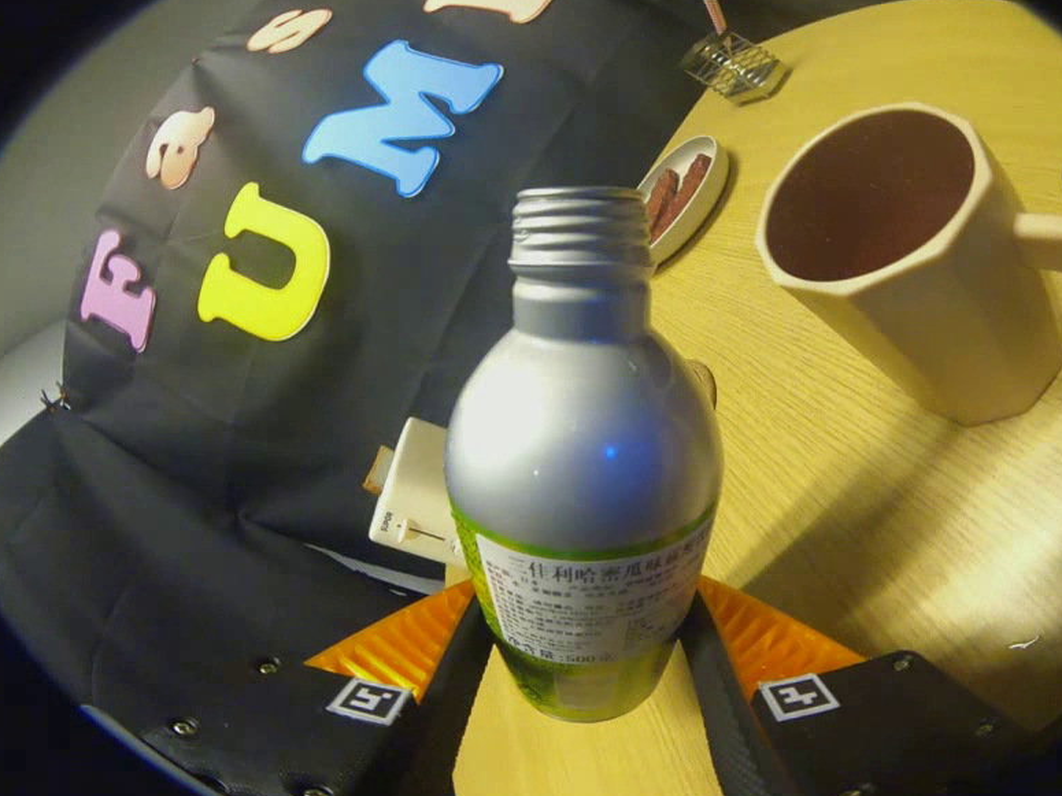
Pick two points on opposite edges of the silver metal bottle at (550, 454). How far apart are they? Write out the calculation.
Actual span ≈ 5.6 cm
Endpoints: (446, 454), (720, 454)
Span in the image = 720 - 446 = 274 px
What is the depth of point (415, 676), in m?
0.08
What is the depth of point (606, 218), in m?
0.07
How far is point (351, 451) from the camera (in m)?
0.79
